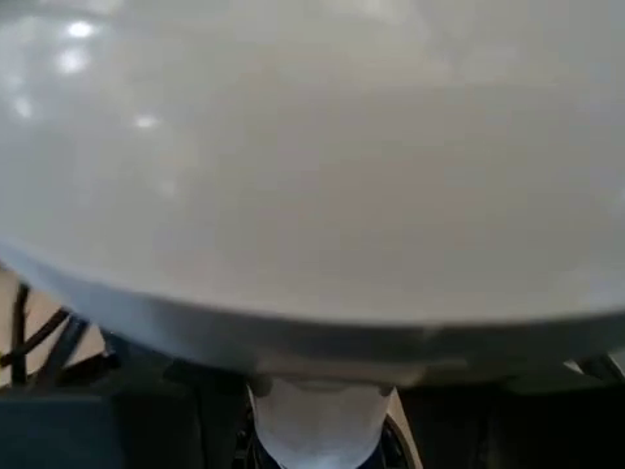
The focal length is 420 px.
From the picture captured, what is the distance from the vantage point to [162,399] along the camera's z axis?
0.050m

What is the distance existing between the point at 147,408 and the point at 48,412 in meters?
0.012

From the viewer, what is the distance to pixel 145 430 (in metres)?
0.041

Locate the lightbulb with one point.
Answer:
(304,170)

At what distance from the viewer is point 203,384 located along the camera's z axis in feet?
0.207

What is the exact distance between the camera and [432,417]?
0.261ft

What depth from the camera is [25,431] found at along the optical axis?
1.27 inches

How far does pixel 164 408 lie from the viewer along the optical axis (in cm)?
4.8

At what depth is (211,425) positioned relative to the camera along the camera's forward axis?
0.219 ft

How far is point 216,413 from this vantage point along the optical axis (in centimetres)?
6.9

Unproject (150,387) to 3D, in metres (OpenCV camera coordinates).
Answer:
(-0.022, 0.021, 0.055)

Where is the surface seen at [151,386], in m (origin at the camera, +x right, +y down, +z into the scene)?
(-0.022, 0.021, 0.056)
